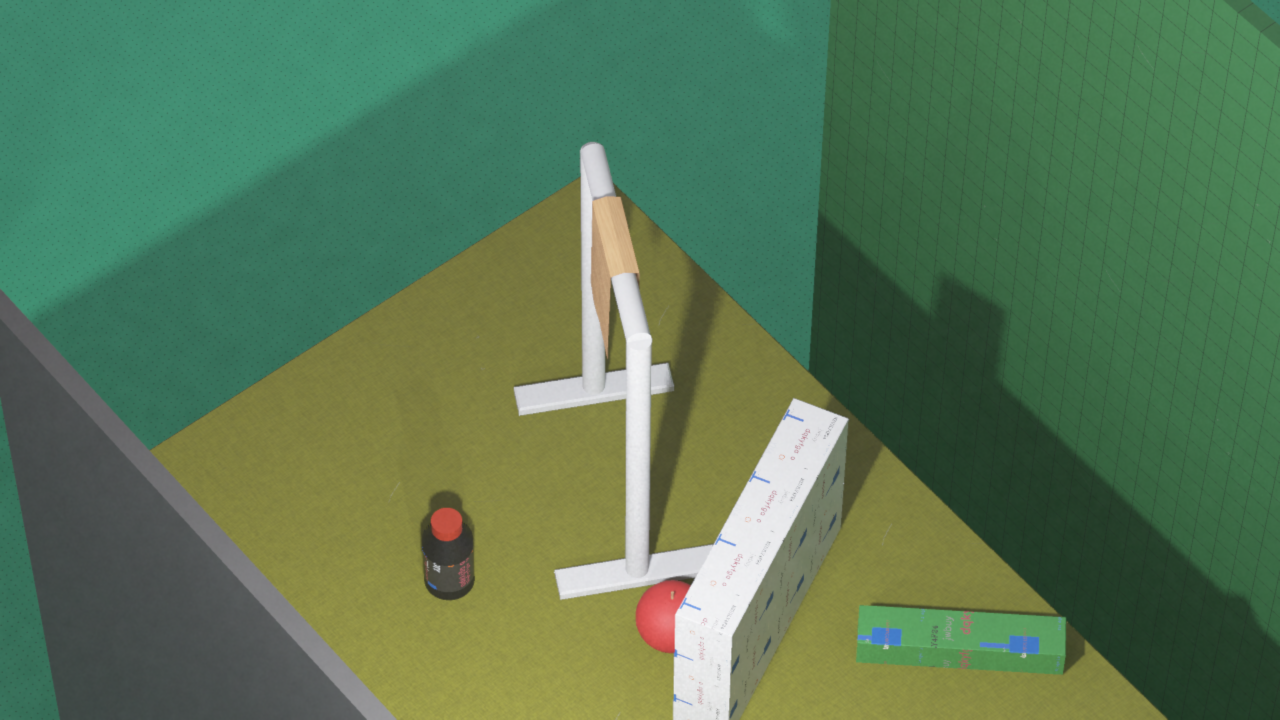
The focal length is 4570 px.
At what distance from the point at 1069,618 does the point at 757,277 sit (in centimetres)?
63.2

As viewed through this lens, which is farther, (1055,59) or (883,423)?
(883,423)

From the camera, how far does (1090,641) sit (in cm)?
527.6

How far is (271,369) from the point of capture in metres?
5.542

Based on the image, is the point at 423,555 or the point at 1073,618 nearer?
the point at 423,555

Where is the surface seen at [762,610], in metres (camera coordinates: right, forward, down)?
(0.116, 4.348, 0.238)

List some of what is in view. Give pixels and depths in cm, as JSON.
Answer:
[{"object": "bottle", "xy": [448, 556], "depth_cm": 444.8}]

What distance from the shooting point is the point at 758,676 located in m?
4.440

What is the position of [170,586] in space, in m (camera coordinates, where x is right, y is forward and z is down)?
(-0.438, 4.268, 0.211)

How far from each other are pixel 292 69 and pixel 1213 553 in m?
1.505

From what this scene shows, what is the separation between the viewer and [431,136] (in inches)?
226.62

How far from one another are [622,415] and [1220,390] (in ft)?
2.039

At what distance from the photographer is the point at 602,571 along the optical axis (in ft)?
14.811

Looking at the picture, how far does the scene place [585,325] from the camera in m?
4.551

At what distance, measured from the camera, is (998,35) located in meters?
4.696

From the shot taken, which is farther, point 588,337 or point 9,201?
point 9,201

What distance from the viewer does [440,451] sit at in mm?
4613

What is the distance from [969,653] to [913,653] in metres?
0.054
